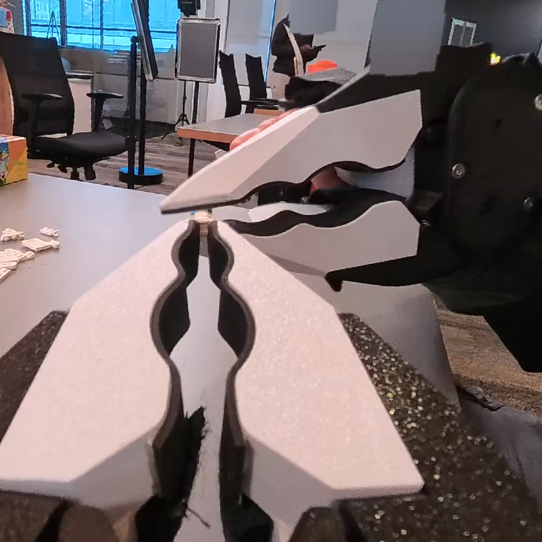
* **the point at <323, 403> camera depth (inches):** 3.1
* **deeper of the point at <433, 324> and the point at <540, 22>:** point at <540, 22>
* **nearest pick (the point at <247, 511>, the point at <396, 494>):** point at <396, 494>
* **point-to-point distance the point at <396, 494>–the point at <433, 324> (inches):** 13.0
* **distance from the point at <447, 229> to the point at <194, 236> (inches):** 4.8
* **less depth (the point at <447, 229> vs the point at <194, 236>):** point at <194, 236>
